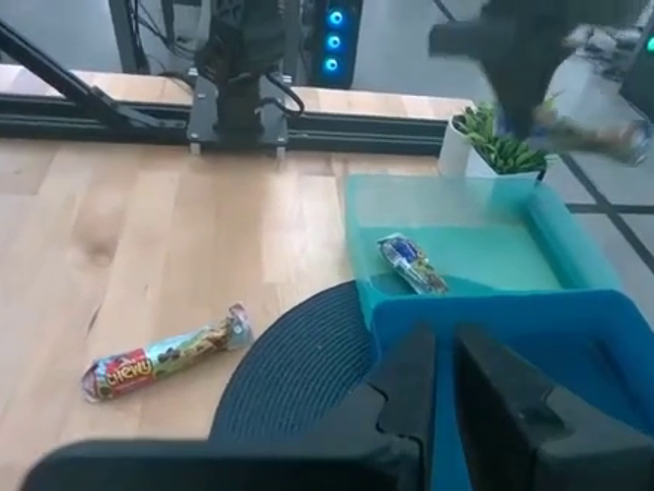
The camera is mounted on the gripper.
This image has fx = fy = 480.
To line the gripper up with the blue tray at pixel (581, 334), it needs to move 184mm right.
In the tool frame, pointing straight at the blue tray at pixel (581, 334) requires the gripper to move down.
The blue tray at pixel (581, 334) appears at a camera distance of 506mm.
